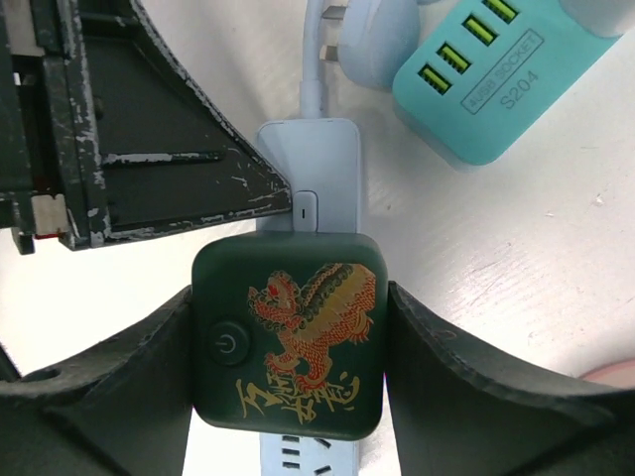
farther from viewpoint the spot at pixel x=555, y=62 vs the dark green plug at x=292, y=298 = spot at pixel x=555, y=62
farther from viewpoint the spot at pixel x=105, y=363 vs the spot at pixel x=176, y=188 = spot at pixel x=176, y=188
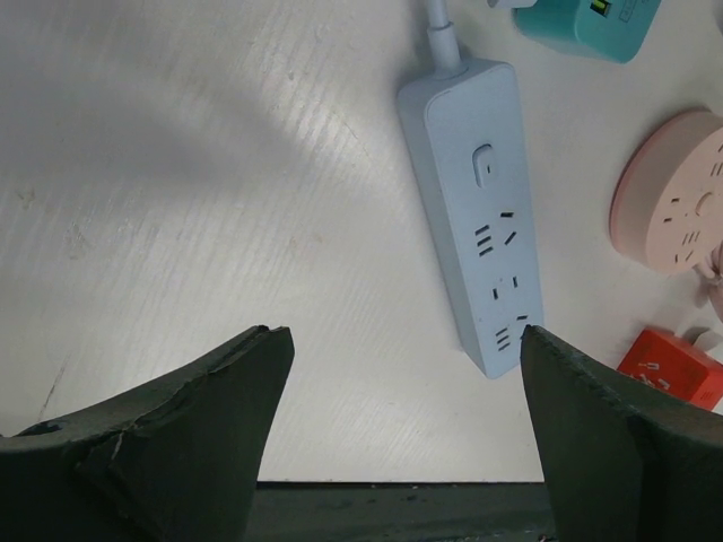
farther from viewpoint the spot at pixel x=382, y=496 vs the light-blue power strip at x=472, y=215 = spot at pixel x=382, y=496
farther from viewpoint the spot at pixel x=455, y=383 vs the spot at pixel x=106, y=140 = spot at pixel x=455, y=383
